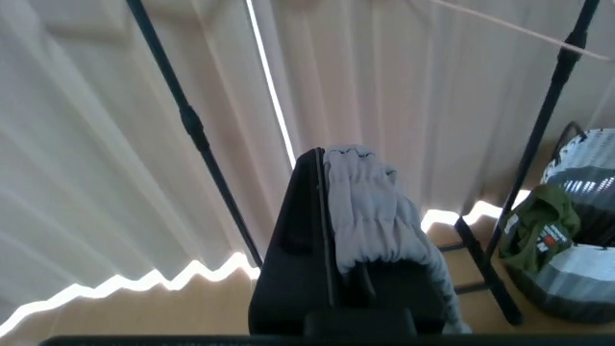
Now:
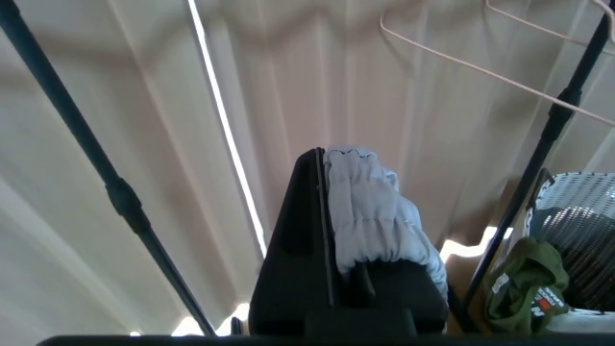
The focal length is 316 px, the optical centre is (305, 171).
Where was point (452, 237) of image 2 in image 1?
[483, 198]
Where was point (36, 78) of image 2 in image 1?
[141, 27]
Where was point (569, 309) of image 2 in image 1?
[572, 245]
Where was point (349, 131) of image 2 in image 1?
[375, 84]
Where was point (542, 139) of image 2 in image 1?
[552, 83]
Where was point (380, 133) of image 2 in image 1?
[403, 86]
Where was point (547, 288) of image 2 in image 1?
[552, 225]
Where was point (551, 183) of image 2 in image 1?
[582, 138]
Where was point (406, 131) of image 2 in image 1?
[428, 83]
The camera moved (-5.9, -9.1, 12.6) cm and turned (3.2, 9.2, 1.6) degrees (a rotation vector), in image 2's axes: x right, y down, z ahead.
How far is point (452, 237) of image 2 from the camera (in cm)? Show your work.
Same point in image 1: (483, 198)
Lens distortion: small
With the camera's turn undone = (483, 198) rotated by (-3.2, -9.2, -1.6) degrees = (423, 209)
Shift in x = 423 − 452 = -29 px
Pixels from centre = 423 − 305 = 118 px
Depth = (focal length × move right − pixels from centre × move ahead) / shift = (316 × (-5.9) − 118 × 12.6) / (-29) = (-1864.4 − 1486.8) / (-29) = -3351.2 / (-29) = 115.6 cm
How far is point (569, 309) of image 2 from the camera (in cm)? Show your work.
Same point in image 1: (572, 245)
Lens distortion: small
With the camera's turn undone = (572, 245) rotated by (-3.2, -9.2, -1.6) degrees = (499, 248)
Shift in x = 499 − 569 = -70 px
Pixels from centre = 499 − 305 = 194 px
Depth = (focal length × move right − pixels from centre × move ahead) / shift = (316 × (-5.9) − 194 × 12.6) / (-70) = (-1864.4 − 2444.4) / (-70) = -4308.8 / (-70) = 61.6 cm
